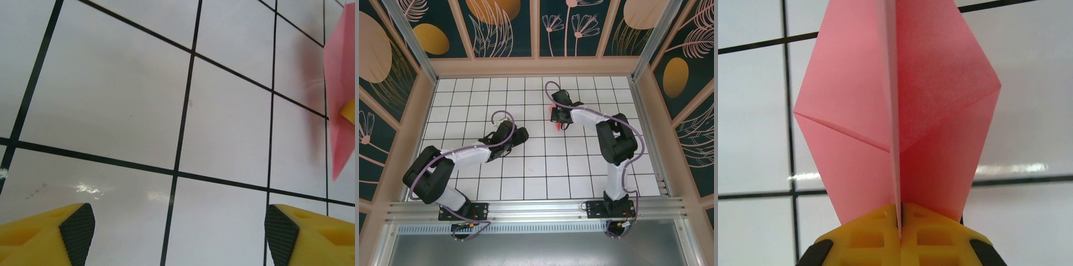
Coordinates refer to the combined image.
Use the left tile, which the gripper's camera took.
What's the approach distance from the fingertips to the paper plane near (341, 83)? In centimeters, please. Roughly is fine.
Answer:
16 centimeters along the approach axis.
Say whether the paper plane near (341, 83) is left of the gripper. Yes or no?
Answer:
No
